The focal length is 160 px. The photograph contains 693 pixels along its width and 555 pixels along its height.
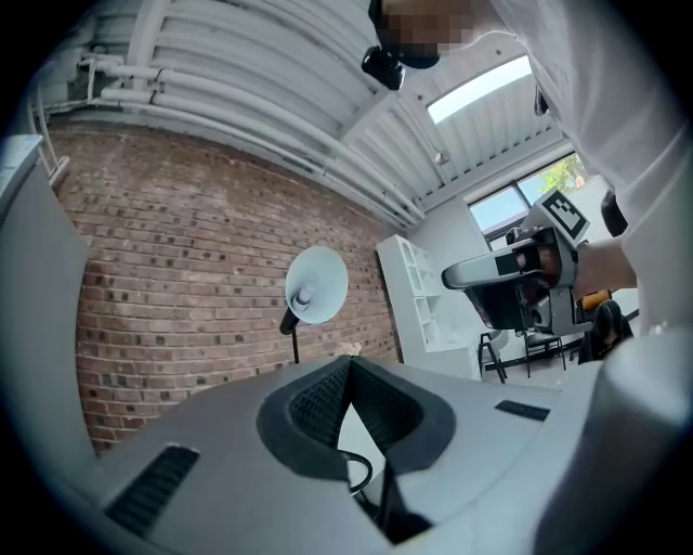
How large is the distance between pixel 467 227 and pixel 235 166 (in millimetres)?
2934

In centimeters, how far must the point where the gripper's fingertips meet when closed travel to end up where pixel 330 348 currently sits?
100.8

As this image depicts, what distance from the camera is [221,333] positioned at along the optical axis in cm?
63.1

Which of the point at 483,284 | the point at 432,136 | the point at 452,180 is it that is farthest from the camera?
the point at 452,180

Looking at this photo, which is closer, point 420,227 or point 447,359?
point 447,359

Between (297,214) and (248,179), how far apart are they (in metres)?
0.453

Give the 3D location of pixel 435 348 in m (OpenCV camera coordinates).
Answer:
(0.772, 0.635, 1.267)

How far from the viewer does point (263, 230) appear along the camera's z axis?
96.5 centimetres

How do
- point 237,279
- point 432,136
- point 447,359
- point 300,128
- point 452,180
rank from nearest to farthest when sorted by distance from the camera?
point 237,279 → point 300,128 → point 447,359 → point 432,136 → point 452,180

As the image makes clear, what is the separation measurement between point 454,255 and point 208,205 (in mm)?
2873

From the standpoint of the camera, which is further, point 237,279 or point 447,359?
point 447,359

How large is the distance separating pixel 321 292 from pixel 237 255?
703 millimetres

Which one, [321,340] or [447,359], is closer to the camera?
[321,340]

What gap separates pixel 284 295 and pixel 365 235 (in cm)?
121.1

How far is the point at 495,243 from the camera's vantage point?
6.754 feet

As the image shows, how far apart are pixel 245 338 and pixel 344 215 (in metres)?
1.445

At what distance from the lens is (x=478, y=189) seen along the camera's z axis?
201.1 centimetres

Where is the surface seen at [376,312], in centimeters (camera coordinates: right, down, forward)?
(26.2, 33.6, 147.0)

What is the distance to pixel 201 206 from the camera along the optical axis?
0.710 meters

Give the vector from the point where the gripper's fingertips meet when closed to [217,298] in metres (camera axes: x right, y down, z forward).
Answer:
(-0.639, 0.055, 0.556)

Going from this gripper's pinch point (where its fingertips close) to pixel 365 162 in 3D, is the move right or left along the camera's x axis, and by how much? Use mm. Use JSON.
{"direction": "right", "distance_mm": 169}

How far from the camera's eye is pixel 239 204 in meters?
0.891

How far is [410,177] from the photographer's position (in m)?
2.150

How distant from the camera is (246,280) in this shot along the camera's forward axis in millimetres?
799

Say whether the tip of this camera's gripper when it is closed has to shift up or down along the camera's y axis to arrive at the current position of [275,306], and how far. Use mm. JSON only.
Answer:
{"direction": "down", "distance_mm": 116}

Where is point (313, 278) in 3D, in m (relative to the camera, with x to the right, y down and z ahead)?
(-0.077, 0.004, 0.363)

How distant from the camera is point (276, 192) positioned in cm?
113.6
